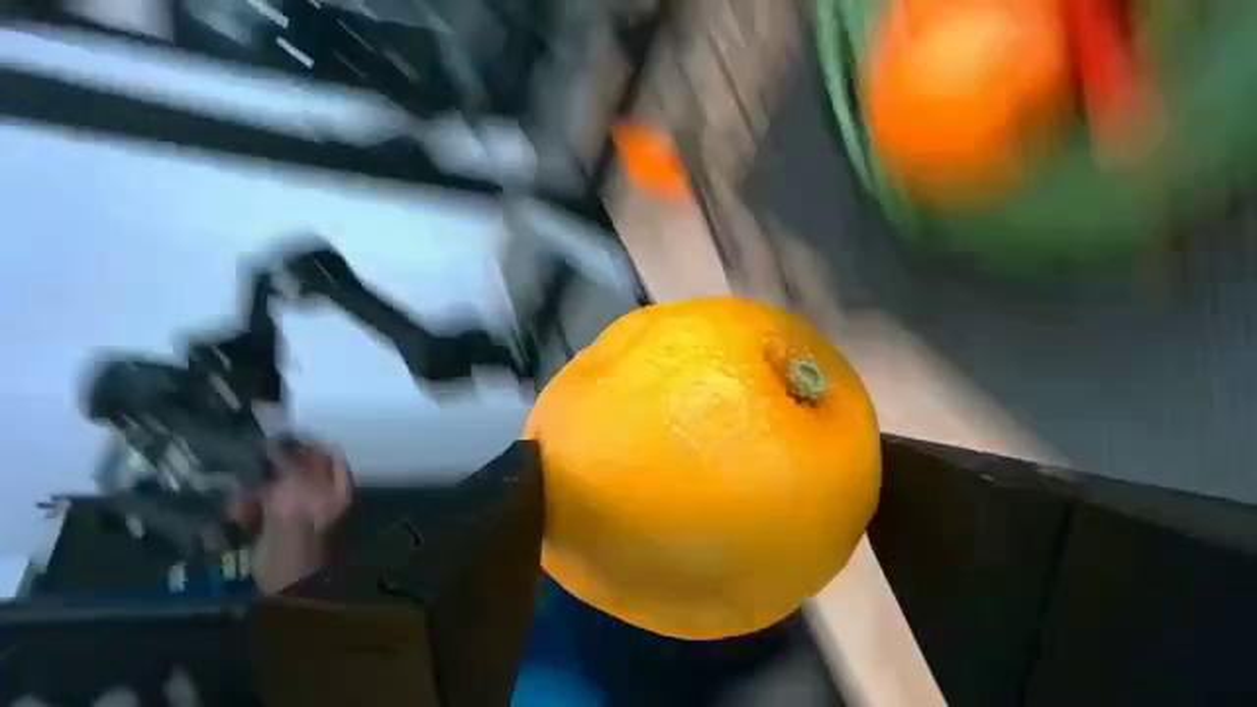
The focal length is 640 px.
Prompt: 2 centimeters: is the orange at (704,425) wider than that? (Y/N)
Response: Y

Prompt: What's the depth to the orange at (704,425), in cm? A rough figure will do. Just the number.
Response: 9

